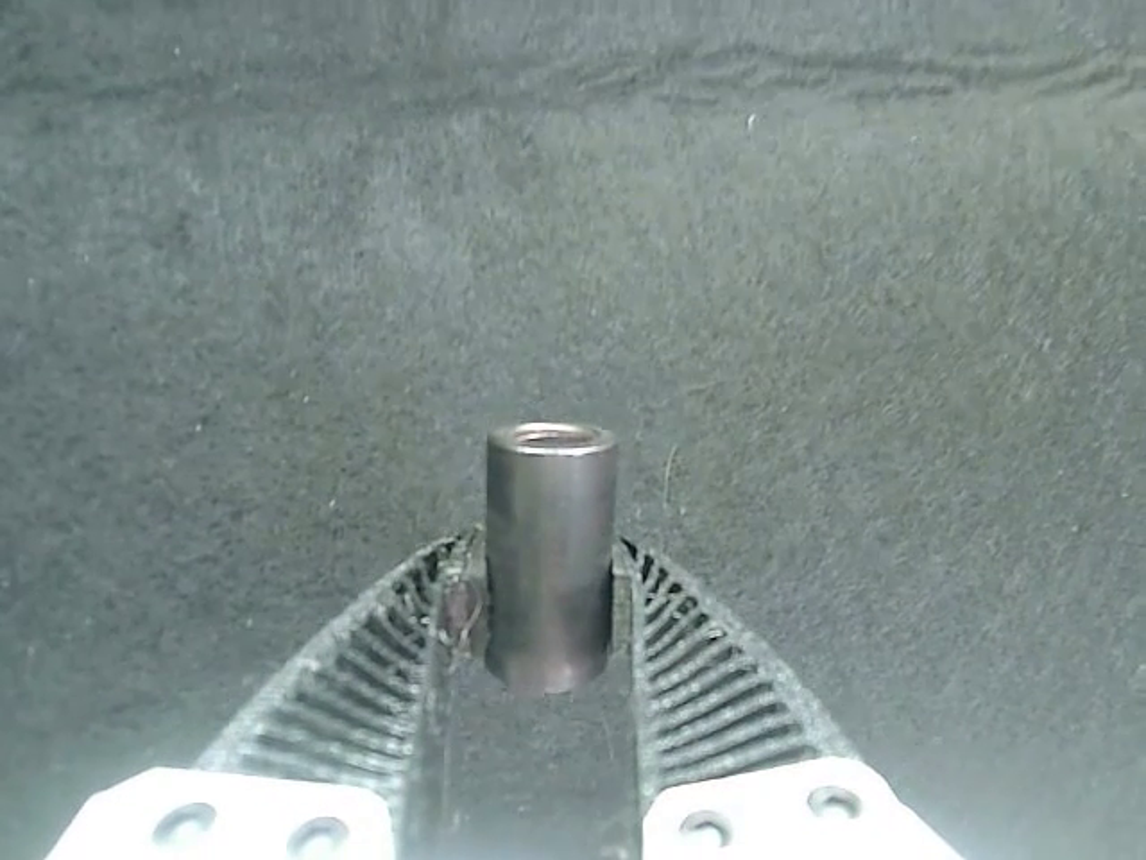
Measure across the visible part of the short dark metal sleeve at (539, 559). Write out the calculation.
Actual size ≈ 1.8 cm
Endpoints: (486, 558), (610, 561)
Size in the image = sqrt((610 - 486)^2 + (561 - 558)^2) = 124 px
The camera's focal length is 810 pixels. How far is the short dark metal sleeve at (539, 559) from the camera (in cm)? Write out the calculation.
Depth = focal length * actual size / size in the image = 810 * 1.8 / 124 = 11.8 cm
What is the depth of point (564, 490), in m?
0.114
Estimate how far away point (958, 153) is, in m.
0.217
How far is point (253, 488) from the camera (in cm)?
14.5
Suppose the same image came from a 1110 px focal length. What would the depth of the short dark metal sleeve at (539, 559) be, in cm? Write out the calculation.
Depth = focal length * actual size / size in the image = 1110 * 1.8 / 124 = 16.1 cm
